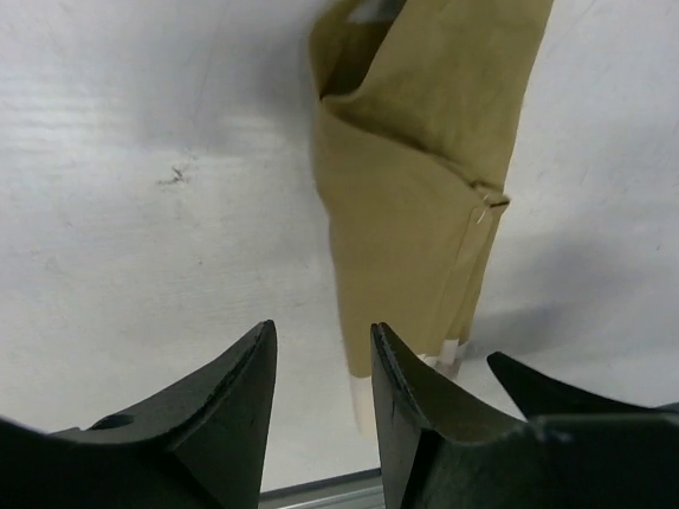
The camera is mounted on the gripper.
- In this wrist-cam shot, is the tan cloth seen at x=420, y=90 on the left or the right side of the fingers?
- right
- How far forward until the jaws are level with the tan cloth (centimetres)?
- 9.8 centimetres
